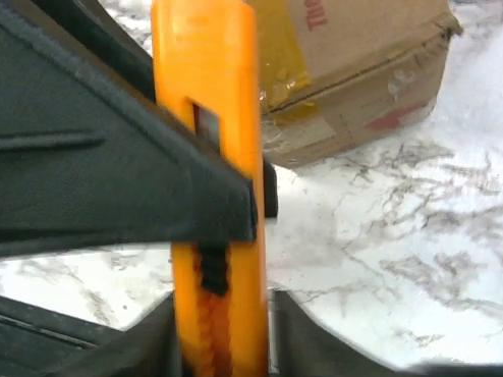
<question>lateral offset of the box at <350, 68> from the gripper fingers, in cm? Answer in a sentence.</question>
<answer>The left/right displacement of the box at <350, 68> relative to the tool tip is 5.7 cm to the right.</answer>
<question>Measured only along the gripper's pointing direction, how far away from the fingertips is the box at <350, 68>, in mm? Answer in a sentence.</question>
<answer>The forward offset of the box at <350, 68> from the gripper's fingertips along the gripper's pointing direction is 107 mm.</answer>
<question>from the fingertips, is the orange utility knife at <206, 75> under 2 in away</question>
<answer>No</answer>
